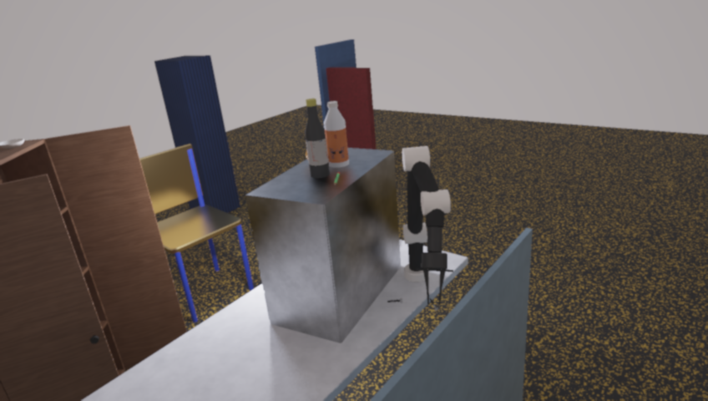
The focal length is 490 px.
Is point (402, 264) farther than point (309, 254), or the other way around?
point (402, 264)

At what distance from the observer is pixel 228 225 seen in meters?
2.69

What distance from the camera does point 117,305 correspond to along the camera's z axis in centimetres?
222.7

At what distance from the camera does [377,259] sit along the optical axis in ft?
5.30

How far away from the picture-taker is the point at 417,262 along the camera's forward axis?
5.556 feet

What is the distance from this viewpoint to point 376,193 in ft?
5.10

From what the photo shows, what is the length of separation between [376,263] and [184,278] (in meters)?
1.37

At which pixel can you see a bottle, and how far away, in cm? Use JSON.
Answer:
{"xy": [316, 142], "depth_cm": 141.9}

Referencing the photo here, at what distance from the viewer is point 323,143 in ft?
4.70

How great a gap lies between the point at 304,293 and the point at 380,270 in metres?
0.32

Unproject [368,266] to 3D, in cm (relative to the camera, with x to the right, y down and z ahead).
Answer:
(4.7, 21.0, 155.7)

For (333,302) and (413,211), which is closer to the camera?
(333,302)

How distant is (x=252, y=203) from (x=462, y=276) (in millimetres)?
1778

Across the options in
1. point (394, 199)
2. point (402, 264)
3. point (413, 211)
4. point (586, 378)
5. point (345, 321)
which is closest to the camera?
point (345, 321)

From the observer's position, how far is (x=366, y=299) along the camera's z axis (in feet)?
5.14

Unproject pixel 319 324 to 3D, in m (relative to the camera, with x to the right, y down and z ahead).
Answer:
(-0.104, 0.371, 1.455)

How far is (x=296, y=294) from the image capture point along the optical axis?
1450 millimetres

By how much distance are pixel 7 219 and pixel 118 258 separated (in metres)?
0.76
